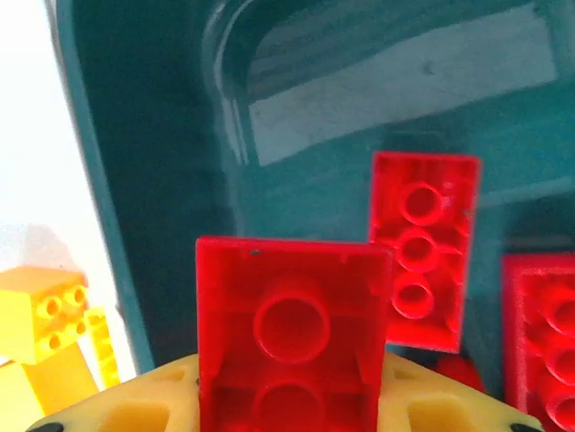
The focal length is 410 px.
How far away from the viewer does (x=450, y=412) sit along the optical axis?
0.212ft

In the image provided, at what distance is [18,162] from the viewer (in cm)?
20.1

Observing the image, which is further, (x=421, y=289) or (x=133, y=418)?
(x=421, y=289)

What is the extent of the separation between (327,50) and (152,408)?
5.28 inches

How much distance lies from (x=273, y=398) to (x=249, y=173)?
0.112 metres

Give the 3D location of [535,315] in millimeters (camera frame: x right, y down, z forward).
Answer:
(79, 32, 130)

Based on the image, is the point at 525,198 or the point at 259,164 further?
the point at 259,164

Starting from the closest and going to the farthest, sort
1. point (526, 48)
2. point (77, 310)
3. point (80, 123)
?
point (80, 123)
point (526, 48)
point (77, 310)

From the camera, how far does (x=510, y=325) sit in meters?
0.138

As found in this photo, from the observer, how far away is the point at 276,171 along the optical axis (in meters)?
0.167

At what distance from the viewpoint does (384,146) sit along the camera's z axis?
0.510 ft

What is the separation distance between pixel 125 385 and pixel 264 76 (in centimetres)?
12.5

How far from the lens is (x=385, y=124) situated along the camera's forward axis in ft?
0.506

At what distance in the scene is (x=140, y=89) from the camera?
13.8 centimetres

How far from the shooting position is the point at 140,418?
0.209ft

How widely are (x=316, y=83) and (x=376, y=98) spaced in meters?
0.023

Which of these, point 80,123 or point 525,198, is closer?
point 80,123

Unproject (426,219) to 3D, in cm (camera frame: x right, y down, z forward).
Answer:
(4.4, 0.1, 13.1)

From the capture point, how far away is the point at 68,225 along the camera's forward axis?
0.198 m

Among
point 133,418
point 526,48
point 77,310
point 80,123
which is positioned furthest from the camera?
point 77,310

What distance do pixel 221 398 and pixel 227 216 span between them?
10.8 centimetres

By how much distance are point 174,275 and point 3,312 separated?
0.092m

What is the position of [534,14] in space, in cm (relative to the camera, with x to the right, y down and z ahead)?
(8.2, -6.6, 13.6)
